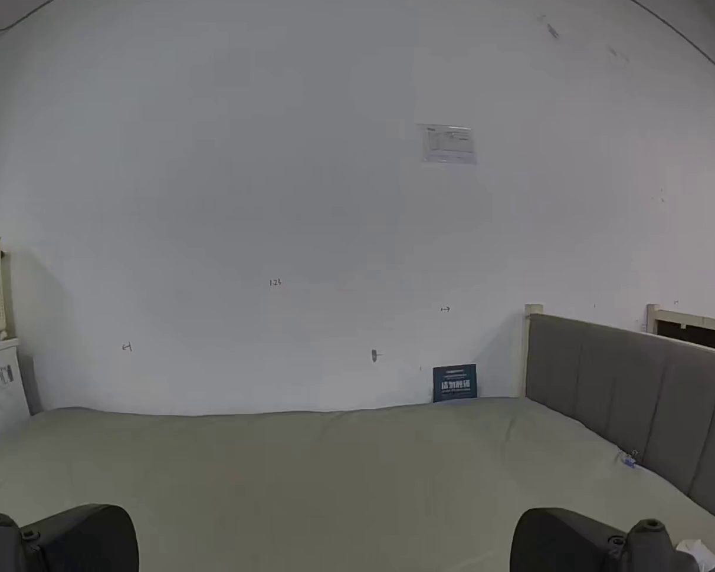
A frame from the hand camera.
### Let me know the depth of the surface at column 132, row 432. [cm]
The camera is 85.2 cm from the surface at column 132, row 432.

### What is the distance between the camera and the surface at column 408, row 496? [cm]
57.3 cm or so.

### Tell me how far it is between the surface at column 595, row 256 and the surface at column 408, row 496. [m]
Best guess: 1.311 m.

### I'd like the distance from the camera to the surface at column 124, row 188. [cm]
It's 110.1 cm away.

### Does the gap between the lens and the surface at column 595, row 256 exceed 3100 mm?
No

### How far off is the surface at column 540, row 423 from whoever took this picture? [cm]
The surface at column 540, row 423 sits about 82.7 cm away.

